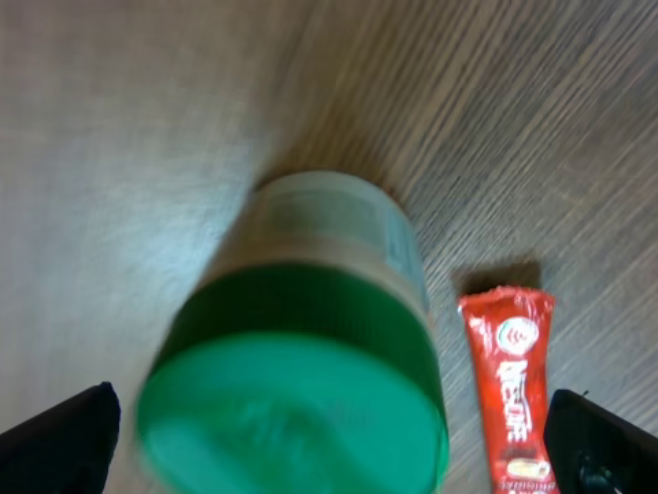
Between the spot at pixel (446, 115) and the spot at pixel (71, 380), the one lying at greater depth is the spot at pixel (71, 380).
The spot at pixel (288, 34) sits 13 centimeters from the camera.
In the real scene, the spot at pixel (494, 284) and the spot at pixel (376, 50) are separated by 9 centimeters, point to point.
